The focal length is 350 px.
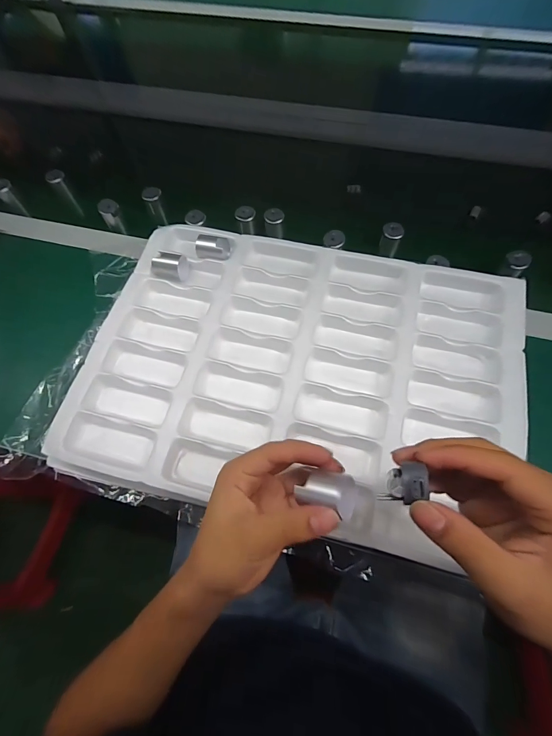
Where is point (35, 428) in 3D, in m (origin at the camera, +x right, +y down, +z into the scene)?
(-0.287, 0.072, 0.416)

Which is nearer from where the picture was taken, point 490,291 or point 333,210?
point 490,291

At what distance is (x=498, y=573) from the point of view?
0.180 metres

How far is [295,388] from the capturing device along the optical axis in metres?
0.363

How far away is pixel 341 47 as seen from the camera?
213.1 cm

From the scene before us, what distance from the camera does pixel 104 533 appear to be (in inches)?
39.85

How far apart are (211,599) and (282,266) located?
35.8 cm

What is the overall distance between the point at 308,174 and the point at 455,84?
4.559 ft

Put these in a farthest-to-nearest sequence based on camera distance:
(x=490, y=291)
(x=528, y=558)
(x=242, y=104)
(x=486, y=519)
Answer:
(x=242, y=104)
(x=490, y=291)
(x=486, y=519)
(x=528, y=558)

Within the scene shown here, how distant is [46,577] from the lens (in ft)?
3.085

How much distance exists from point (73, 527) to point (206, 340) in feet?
2.959

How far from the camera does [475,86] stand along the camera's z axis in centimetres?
172.4

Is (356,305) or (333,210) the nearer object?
(356,305)

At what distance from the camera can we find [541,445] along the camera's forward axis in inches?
27.17

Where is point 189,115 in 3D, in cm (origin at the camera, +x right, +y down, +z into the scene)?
(-25.1, -72.9, 100.3)

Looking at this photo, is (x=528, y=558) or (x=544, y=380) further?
(x=544, y=380)

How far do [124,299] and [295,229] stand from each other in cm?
83.9

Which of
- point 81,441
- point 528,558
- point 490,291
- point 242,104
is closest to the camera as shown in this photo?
point 528,558

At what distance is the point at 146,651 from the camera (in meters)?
0.272

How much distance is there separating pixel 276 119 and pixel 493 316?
36.77 inches

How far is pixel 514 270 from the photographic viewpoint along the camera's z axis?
0.464 metres

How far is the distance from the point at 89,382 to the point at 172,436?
11.4 cm

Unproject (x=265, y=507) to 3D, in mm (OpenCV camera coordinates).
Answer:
(-9, 113, 282)
